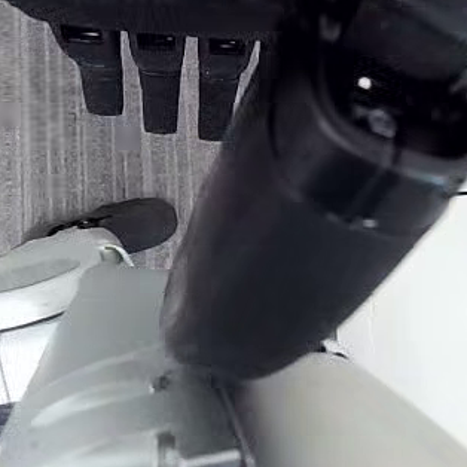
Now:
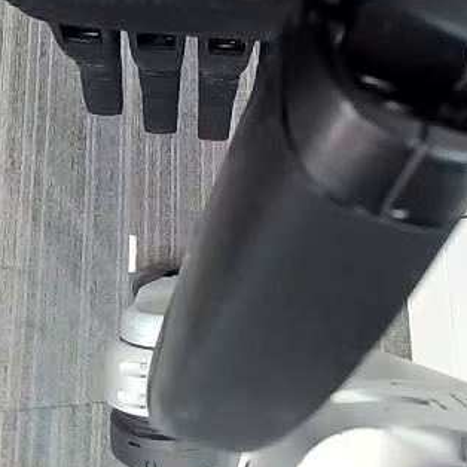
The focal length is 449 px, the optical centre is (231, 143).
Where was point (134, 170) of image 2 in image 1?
[36, 155]
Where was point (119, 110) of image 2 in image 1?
on the gripper
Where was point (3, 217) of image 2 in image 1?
out of view
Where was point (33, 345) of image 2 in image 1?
out of view
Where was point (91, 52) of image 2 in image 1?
on the gripper
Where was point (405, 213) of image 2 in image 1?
on the gripper
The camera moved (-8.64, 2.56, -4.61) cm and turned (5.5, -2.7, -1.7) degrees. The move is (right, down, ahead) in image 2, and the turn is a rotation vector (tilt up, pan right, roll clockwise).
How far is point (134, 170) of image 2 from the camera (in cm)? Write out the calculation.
Same point in image 1: (36, 155)
Lens distortion: small
Without the rotation = (36, 155) rotated by (-5.5, 2.7, 1.7) degrees = (59, 192)
Shift in x = 59 - 134 = -75 px
Pixels from centre = 59 - 231 = -172 px
Depth = (focal length · move right - pixels from centre · move ahead) / shift = (449 · (-8.64) - (-172) · (-4.61)) / (-75) = (-3879.36 - 792.92) / (-75) = -4672.28 / (-75) = 62.3 cm
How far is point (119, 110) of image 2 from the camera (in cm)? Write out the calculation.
Same point in image 1: it moves with the camera, so can't triangulate
Depth ≈ 16.9 cm
